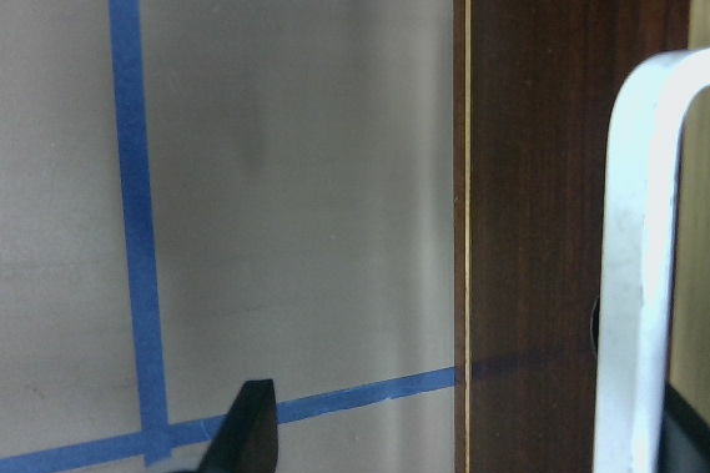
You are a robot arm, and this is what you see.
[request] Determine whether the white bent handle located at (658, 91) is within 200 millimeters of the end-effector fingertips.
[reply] Yes.
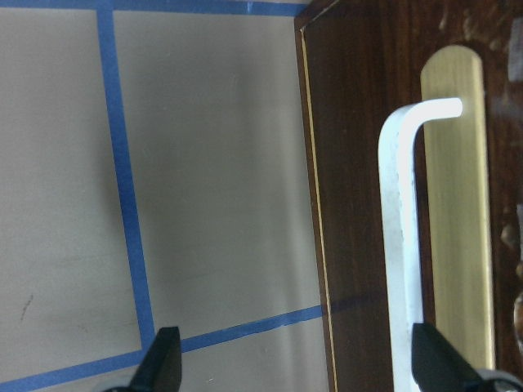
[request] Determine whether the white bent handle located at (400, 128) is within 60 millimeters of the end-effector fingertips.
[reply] No.
